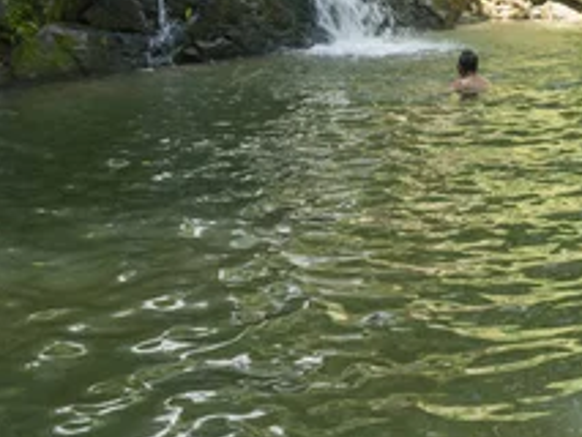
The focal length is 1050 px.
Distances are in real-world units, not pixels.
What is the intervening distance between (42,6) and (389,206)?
7.96 meters

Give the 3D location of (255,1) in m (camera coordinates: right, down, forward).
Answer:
(-0.48, -3.02, 14.56)

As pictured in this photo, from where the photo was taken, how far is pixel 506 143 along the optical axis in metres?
8.10

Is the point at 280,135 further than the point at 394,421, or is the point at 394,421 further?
the point at 280,135

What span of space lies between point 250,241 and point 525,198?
182 centimetres

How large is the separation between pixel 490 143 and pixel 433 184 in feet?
4.65

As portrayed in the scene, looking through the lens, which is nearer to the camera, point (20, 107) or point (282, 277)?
point (282, 277)

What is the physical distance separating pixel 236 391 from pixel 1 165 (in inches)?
181

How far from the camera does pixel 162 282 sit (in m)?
5.26

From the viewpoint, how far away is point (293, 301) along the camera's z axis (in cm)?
493

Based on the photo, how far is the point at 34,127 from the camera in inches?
378

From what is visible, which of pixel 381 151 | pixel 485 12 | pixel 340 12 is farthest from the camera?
pixel 485 12

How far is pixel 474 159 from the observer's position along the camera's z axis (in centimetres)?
757

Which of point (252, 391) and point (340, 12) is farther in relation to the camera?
point (340, 12)

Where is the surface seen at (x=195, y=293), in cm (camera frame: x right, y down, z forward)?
(-44, 35, 510)

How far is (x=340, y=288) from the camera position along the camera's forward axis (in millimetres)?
5069

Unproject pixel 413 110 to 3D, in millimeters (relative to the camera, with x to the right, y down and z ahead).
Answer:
(1138, -996, 9577)

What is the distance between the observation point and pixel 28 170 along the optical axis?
25.7 ft

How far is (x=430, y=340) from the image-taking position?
4.40m

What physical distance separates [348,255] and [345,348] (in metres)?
1.20

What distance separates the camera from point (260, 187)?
705 centimetres

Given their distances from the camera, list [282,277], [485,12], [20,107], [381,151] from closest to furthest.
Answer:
[282,277] < [381,151] < [20,107] < [485,12]

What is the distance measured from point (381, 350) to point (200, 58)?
1004 cm
